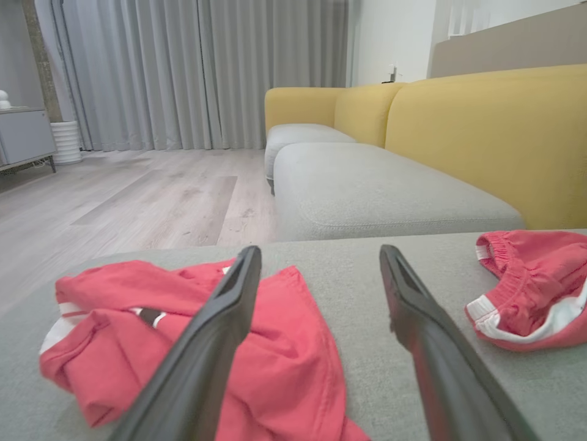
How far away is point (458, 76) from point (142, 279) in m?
1.288

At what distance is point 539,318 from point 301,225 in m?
0.479

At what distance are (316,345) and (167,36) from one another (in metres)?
3.782

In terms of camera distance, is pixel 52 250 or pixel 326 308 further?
pixel 52 250

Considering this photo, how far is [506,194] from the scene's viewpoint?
0.766 m

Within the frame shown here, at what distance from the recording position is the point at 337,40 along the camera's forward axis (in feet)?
10.908

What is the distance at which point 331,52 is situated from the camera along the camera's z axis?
11.036 ft

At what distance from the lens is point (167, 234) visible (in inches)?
54.39

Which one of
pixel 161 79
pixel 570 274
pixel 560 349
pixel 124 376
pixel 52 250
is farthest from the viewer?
pixel 161 79

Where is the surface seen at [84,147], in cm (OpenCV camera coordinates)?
(-230.8, -80.7, 347.1)

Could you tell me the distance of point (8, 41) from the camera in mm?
2441

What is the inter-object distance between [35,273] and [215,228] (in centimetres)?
66.6

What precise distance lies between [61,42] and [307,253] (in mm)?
3967

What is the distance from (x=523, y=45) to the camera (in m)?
1.055

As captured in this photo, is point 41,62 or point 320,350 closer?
point 320,350

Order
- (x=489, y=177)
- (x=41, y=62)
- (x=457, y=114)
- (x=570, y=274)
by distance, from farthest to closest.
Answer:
(x=41, y=62), (x=457, y=114), (x=489, y=177), (x=570, y=274)

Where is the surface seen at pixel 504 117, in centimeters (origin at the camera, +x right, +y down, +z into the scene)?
(58.6, -28.7, 78.0)

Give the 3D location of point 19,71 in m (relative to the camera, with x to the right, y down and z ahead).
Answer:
(-2.236, -1.217, 2.548)

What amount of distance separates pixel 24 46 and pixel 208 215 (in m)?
2.515

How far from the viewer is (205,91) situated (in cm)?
338.9

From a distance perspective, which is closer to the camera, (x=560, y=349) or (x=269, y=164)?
(x=560, y=349)

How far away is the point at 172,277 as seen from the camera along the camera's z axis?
0.268 m

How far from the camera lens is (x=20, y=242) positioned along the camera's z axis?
1.329 meters
